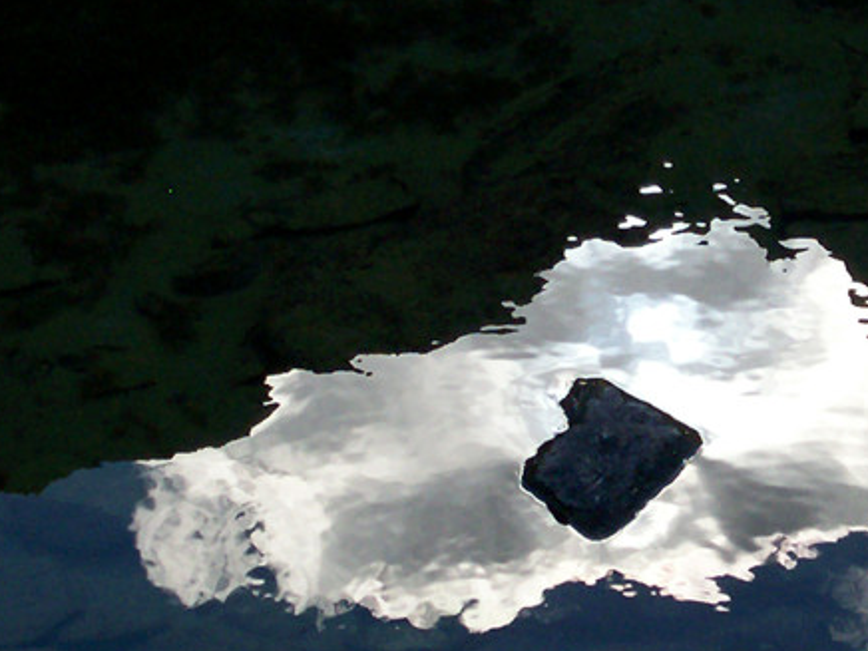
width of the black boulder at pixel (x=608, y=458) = 0.22m
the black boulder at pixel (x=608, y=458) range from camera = 2.94m
